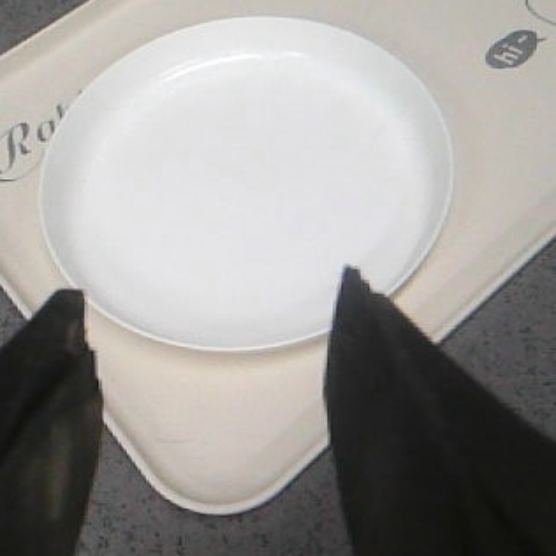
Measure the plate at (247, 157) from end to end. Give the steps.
True size ≈ 18.2 cm
Edge pixels: (41, 184), (451, 184)
Size in pixels = 451 - 41 = 410 px
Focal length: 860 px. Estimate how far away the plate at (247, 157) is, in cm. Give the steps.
Depth = focal length × true size / size in pixels = 860 × 18.2 / 410 = 38.2 cm
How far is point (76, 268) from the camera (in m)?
0.37
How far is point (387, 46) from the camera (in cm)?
44.1
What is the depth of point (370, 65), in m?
0.41
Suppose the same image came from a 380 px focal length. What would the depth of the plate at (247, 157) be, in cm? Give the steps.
Depth = focal length × true size / size in pixels = 380 × 18.2 / 410 = 16.9 cm
